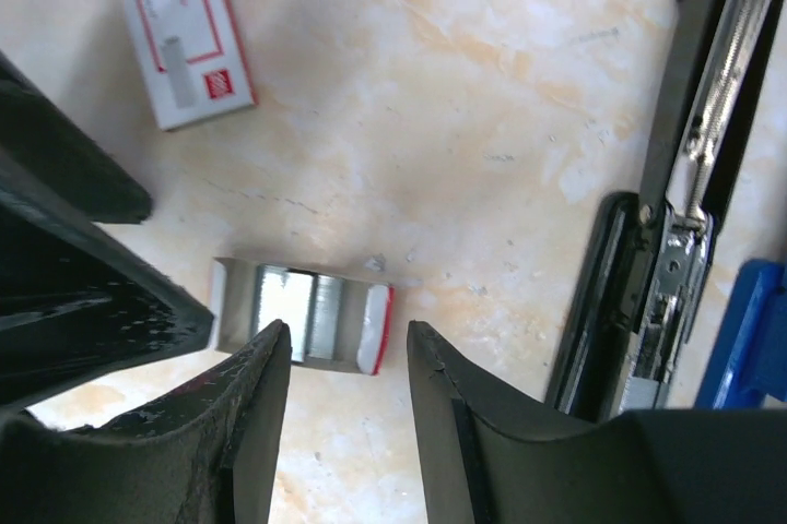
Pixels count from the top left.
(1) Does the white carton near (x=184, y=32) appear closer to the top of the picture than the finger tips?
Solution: yep
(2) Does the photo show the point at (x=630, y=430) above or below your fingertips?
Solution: below
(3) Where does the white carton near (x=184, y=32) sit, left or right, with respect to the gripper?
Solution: left
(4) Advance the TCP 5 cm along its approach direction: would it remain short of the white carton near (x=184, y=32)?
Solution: yep
